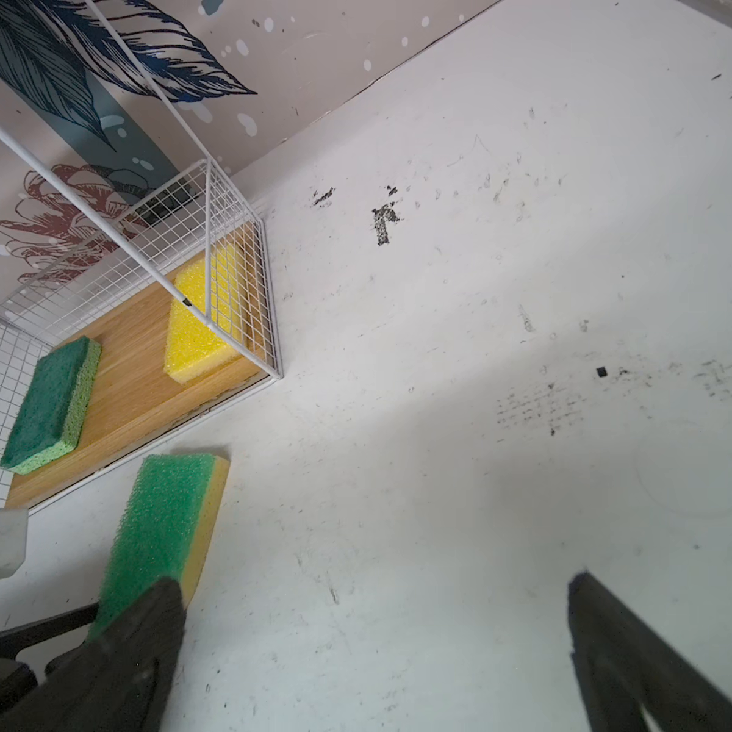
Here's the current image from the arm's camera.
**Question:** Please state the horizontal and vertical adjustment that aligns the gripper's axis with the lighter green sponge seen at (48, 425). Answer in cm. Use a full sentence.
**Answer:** To line the gripper up with the lighter green sponge seen at (48, 425) in its own frame, it should move 29.0 cm to the left and 12.8 cm down.

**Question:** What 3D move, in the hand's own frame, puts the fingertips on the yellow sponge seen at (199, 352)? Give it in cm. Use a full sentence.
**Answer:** Using the gripper's own axes, the move from the fingertips to the yellow sponge seen at (199, 352) is 13.8 cm to the left, 5.6 cm down and 23.9 cm forward.

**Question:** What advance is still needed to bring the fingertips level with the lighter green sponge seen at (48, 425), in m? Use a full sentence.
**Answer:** Only counting the approach direction, the lighter green sponge seen at (48, 425) is forward of the fingertip plane by 0.246 m.

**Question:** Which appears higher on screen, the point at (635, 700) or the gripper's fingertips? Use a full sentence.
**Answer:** In the photo, the gripper's fingertips appear higher than the point at (635, 700).

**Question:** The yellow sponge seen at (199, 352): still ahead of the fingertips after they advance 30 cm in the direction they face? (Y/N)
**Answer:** N

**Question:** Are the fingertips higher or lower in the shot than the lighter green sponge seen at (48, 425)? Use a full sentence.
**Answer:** The fingertips are lower in the shot.

